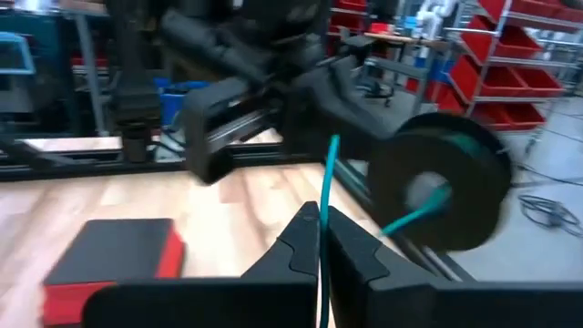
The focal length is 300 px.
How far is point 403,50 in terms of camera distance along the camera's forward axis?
3542 mm

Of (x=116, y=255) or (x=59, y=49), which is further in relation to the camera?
(x=59, y=49)

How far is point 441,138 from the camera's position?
0.425 ft

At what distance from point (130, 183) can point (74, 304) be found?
274 mm

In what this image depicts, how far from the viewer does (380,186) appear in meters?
0.155

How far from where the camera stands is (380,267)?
0.205 feet

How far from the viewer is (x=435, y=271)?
35.9 centimetres

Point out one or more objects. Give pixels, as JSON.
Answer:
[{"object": "green cord", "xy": [325, 219]}]

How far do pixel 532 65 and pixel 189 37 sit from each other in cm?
342.0

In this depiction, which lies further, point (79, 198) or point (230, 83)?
point (79, 198)

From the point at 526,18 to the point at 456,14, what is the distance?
543 millimetres

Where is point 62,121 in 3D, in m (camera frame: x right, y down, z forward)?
(-1.661, -0.316, 2.097)

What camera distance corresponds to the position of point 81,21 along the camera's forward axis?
1870 mm

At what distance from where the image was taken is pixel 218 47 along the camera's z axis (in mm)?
205

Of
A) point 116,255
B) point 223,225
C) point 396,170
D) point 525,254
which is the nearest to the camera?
point 396,170

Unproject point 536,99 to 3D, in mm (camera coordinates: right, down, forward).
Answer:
(2369, -642, 2844)

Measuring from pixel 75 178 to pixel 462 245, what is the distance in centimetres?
58.2

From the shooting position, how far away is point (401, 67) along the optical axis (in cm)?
338.1
